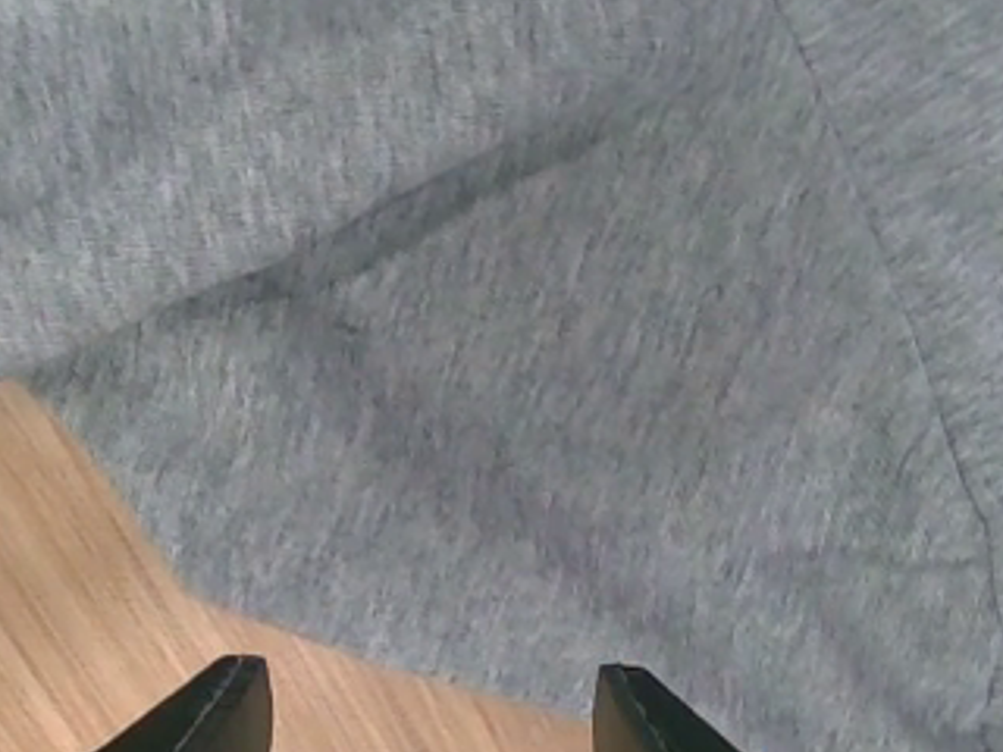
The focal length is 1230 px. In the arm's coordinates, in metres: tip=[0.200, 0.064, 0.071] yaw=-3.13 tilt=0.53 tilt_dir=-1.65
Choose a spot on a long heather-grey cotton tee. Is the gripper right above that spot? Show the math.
Long heather-grey cotton tee: at (829, 261)
Where the gripper would land: (411, 550)
Error right in the image ≈ 0.067 m
Error up in the image ≈ 0.045 m
Image right, in the arm's axes = (cos(yaw), sin(yaw)) = (cos(-3.13), sin(-3.13)) = (-1.000, -0.012)
Image up, in the arm's axes = (-sin(yaw), cos(yaw)) = (0.012, -1.000)
Move = error right * image right + error up * image up = 0.067 * (-1.000, -0.012) + 0.045 * (0.012, -1.000) = (-0.066, -0.046) m
Goal = tip + move = (0.200, 0.064) + (-0.066, -0.046) = (0.134, 0.018) m
Distance to move = sqrt((-0.066)^2 + (-0.046)^2) = 0.080 m
Lined up (within 0.02 m)? 0.080 >= 0.02, so no
